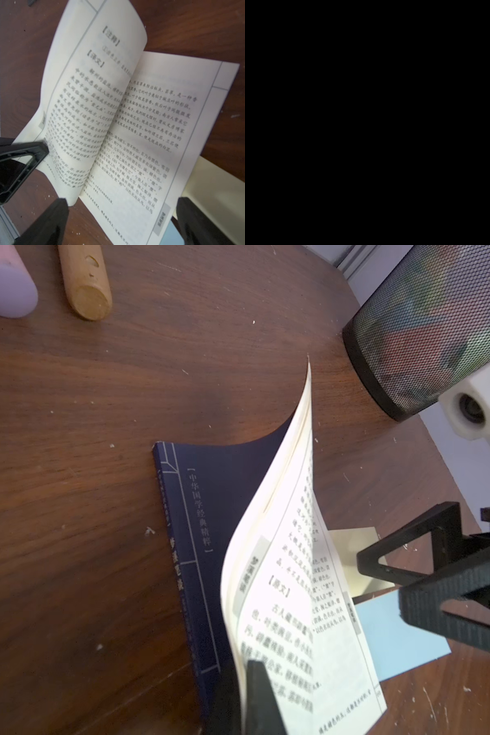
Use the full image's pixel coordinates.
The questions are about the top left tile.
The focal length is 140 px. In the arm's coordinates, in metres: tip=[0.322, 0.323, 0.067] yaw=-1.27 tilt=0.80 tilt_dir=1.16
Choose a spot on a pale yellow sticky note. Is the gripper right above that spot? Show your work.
Pale yellow sticky note: pixel (233, 190)
Where the gripper would land: (147, 179)
Error right in the picture ≈ 0.064 m
Error up in the picture ≈ 0.007 m (as if seen from straight overhead; perspective puts the point's pixel below the landing spot)
Picture right, in the arm's axes = (cos(yaw), sin(yaw)) = (cos(-1.27), sin(-1.27)) = (0.296, -0.955)
Picture up, in the arm's axes = (-sin(yaw), cos(yaw)) = (0.955, 0.296)
Move = error right × picture right + error up × picture up = 0.064 × (0.296, -0.955) + 0.007 × (0.955, 0.296) = (0.026, -0.059) m
New position = tip + move = (0.322, 0.323) + (0.026, -0.059) = (0.348, 0.264) m
Length of the move = √(0.026² + (-0.059)²) = 0.064 m
Lined up (within 0.02 m)? 0.064 ≥ 0.02, so no
